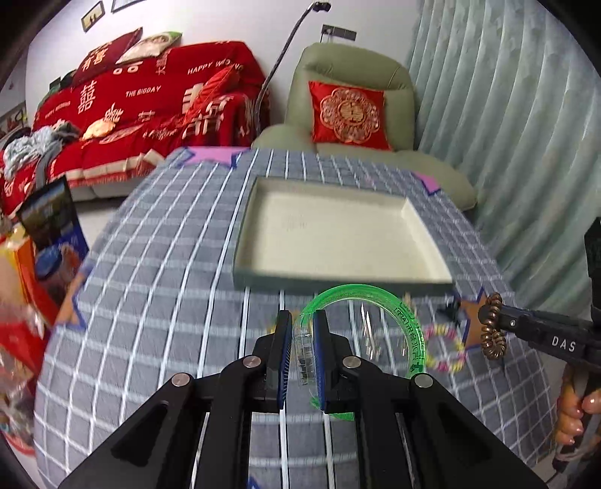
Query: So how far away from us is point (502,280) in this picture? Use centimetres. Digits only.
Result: 34.1
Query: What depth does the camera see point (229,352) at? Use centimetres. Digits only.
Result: 20.5
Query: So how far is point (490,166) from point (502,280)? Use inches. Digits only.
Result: 28.7
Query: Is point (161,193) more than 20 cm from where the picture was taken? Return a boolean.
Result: true
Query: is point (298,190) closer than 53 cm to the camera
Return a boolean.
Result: true
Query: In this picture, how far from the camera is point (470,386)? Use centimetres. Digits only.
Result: 19.7
